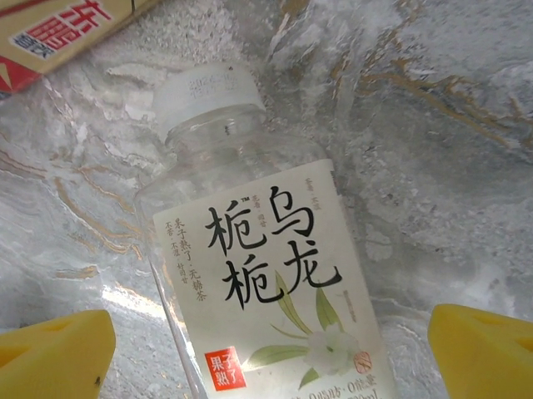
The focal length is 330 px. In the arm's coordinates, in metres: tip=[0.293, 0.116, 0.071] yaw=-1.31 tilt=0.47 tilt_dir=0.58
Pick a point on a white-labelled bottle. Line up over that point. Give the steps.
White-labelled bottle: at (275, 291)
Spot straight below the gripper: (273, 316)
Error right in the image ≈ 0.001 m
Error up in the image ≈ 0.008 m
Image right, in the arm's axes = (cos(yaw), sin(yaw)) = (cos(-1.31), sin(-1.31)) = (0.258, -0.966)
Image up, in the arm's axes = (-sin(yaw), cos(yaw)) = (0.966, 0.258)
Move = error right * image right + error up * image up = 0.001 * (0.258, -0.966) + 0.008 * (0.966, 0.258) = (0.008, 0.001) m
Target = tip + move = (0.293, 0.116) + (0.008, 0.001) = (0.301, 0.117) m
Length of the move = sqrt(0.008^2 + 0.001^2) = 0.008 m
Lined up to begin with (within 0.02 m)? 0.008 < 0.02, so yes
